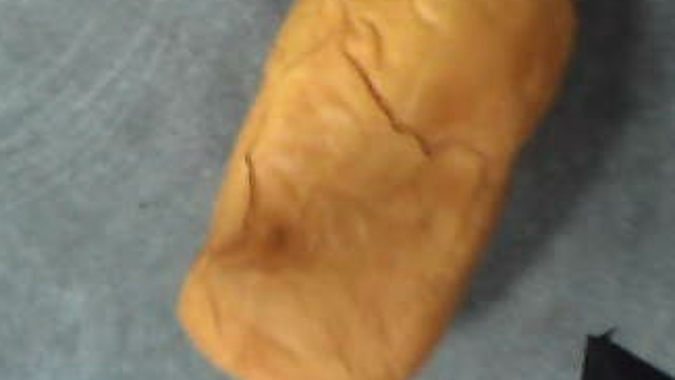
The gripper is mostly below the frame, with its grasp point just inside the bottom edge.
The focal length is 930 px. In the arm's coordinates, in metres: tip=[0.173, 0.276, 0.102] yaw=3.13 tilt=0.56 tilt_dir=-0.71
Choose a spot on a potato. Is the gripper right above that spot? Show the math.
Potato: at (414, 67)
Where the gripper would land: (358, 329)
Error right in the picture ~ 0.009 m
Error up in the picture ~ 0.041 m
Picture right, in the arm's axes = (cos(yaw), sin(yaw)) = (cos(3.13), sin(3.13)) = (-1.000, 0.012)
Picture up, in the arm's axes = (-sin(yaw), cos(yaw)) = (-0.012, -1.000)
Move = error right * picture right + error up * picture up = 0.009 * (-1.000, 0.012) + 0.041 * (-0.012, -1.000) = (-0.009, -0.041) m
Goal = tip + move = (0.173, 0.276) + (-0.009, -0.041) = (0.164, 0.235) m
Length of the move = sqrt((-0.009)**2 + (-0.041)**2) = 0.042 m
Lined up (within 0.02 m)? 0.042 >= 0.02, so no
